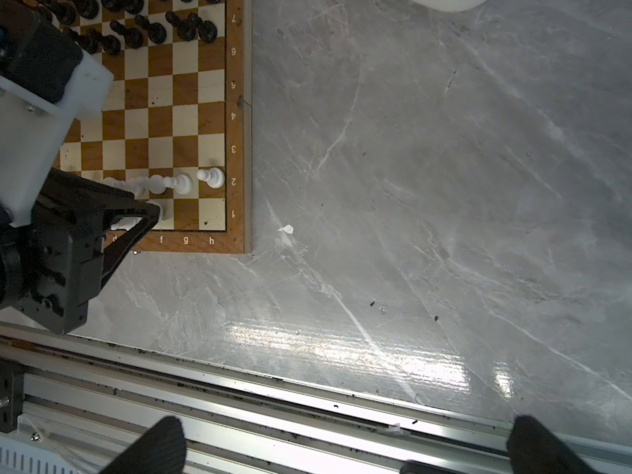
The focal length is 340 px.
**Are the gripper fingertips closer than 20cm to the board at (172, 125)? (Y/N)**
N

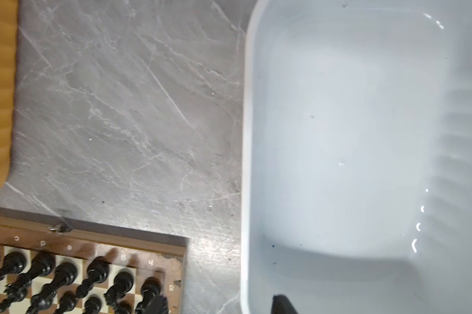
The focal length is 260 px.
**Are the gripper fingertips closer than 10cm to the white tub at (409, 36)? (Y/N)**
N

